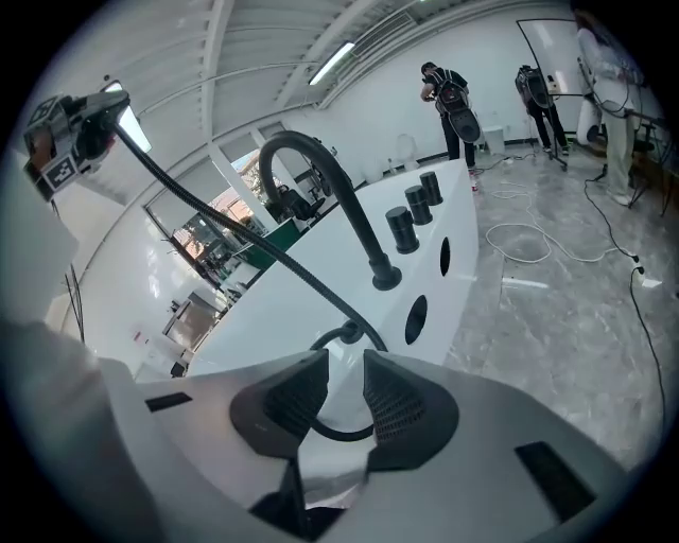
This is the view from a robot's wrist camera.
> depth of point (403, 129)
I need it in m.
about 2.757 m
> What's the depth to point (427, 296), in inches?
about 12.8 in
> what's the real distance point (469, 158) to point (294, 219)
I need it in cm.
about 324.9 cm
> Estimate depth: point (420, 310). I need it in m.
about 0.311 m
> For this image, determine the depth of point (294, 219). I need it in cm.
about 322.8 cm
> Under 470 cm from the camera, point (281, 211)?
yep
